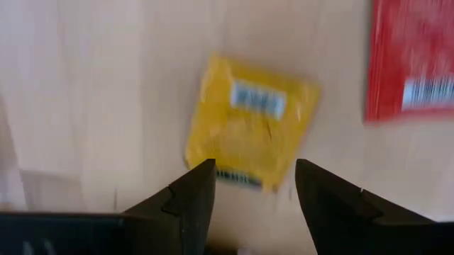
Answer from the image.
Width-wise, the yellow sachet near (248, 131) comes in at 0.069 m.
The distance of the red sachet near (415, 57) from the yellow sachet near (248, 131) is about 0.100 m.
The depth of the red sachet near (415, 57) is 0.123 m.
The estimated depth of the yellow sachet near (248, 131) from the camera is 0.143 m.
